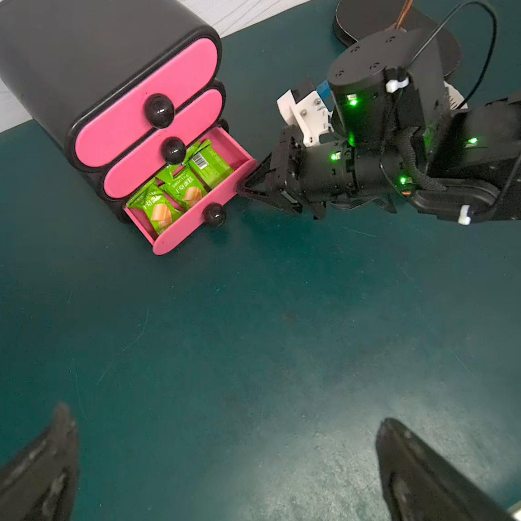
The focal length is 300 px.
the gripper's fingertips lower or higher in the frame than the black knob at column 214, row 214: lower
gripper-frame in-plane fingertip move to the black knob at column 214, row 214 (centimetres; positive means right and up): (-1.9, -3.5)
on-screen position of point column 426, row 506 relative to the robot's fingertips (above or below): below
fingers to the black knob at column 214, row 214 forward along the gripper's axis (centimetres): 31.6
